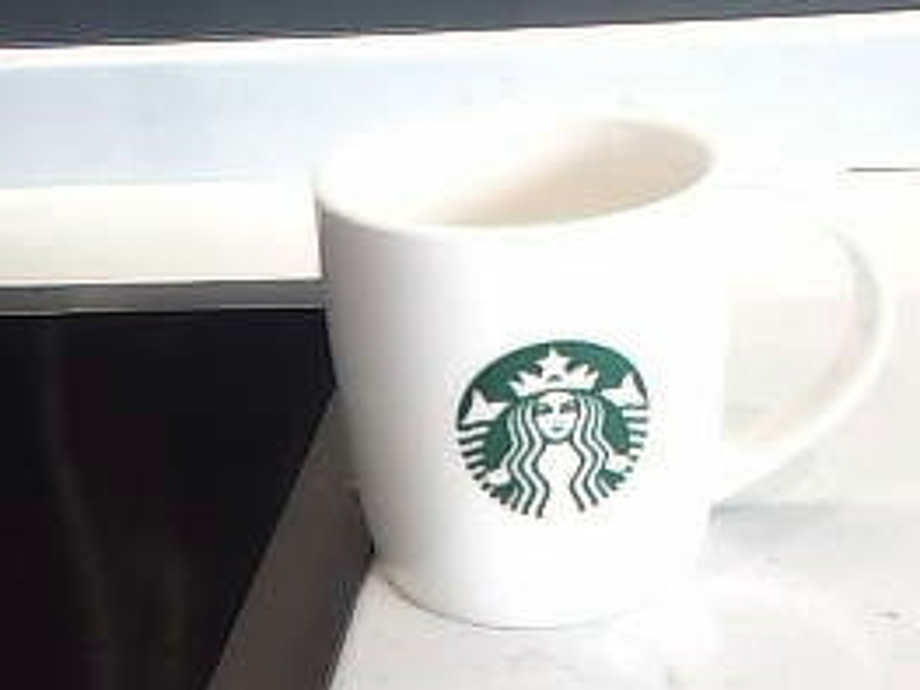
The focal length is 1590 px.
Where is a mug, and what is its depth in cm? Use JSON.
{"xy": [526, 295], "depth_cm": 29.8}
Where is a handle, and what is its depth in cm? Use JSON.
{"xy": [760, 446], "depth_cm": 35.8}
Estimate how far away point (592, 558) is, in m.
0.324
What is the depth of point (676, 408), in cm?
31.9
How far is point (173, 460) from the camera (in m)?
0.500
